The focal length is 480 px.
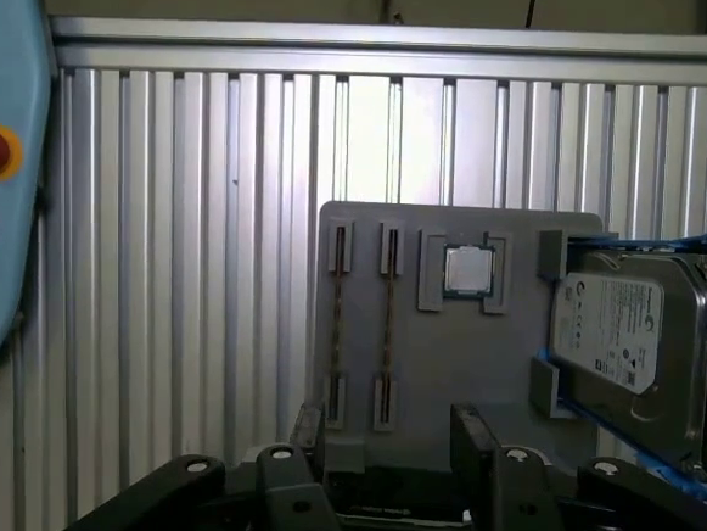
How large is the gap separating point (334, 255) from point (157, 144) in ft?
0.503

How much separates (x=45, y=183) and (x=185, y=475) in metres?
0.335

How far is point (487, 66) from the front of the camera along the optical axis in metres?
0.348

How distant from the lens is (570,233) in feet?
1.023

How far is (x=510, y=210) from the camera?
34.7cm

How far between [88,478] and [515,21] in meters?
0.483

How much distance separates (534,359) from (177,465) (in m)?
0.299

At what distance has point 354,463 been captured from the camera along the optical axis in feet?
1.099

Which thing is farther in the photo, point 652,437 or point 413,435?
point 413,435

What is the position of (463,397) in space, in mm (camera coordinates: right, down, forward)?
(80, 97, 352)

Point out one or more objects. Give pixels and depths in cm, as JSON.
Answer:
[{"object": "grey tray", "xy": [511, 336], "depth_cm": 35.0}, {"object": "hard drive", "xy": [627, 336], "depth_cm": 25.6}, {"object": "small square CPU chip", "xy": [465, 270], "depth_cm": 33.7}, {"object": "slatted metal table", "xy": [184, 275], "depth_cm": 35.4}, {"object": "ram", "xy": [388, 323], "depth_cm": 34.6}, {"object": "light blue teach pendant", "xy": [0, 189], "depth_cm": 31.3}]

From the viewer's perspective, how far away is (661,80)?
35.0 centimetres

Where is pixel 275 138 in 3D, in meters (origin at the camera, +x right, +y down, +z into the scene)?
(-0.057, -0.093, 0.351)

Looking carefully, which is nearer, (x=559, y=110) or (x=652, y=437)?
(x=652, y=437)

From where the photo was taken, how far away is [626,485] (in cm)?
9.6

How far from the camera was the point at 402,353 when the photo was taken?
350mm

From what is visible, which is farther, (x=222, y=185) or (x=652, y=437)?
(x=222, y=185)

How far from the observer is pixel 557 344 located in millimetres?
332
